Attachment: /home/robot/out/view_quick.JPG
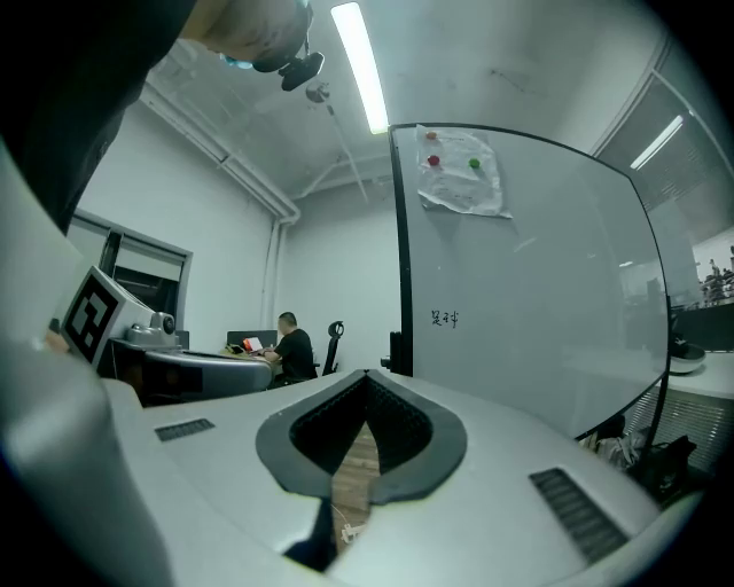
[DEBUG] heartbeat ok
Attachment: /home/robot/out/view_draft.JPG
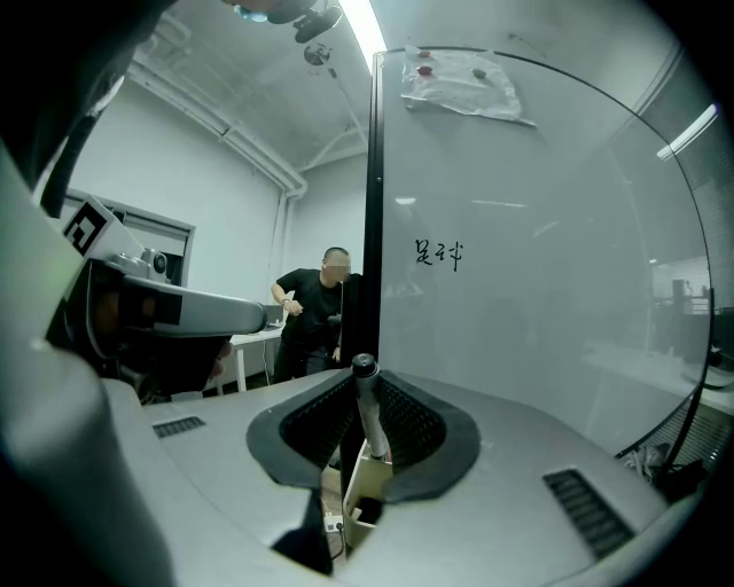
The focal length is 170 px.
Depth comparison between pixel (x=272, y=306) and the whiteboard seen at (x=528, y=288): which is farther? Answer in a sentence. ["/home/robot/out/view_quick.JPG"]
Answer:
Pixel (x=272, y=306) is farther.
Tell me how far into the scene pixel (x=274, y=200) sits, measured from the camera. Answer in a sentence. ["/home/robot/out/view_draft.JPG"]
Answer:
It's roughly 2.28 meters from the lens.
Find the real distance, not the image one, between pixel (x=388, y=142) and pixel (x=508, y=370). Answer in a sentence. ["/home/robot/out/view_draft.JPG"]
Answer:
The distance is about 0.30 meters.
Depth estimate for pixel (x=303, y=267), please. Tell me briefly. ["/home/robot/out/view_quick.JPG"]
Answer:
Depth: 2.53 meters.
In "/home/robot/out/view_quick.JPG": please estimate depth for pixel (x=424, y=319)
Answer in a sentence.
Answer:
Its depth is about 0.30 meters.
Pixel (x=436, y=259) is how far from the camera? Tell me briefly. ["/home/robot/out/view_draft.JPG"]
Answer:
Maybe 0.17 meters.
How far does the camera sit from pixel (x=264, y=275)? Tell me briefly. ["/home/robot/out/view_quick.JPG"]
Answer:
Estimated at 2.35 meters.
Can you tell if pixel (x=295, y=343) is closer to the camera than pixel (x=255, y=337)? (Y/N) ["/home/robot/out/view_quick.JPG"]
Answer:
Y
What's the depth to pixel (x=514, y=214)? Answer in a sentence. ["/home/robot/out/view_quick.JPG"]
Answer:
The camera is 0.29 meters from pixel (x=514, y=214).
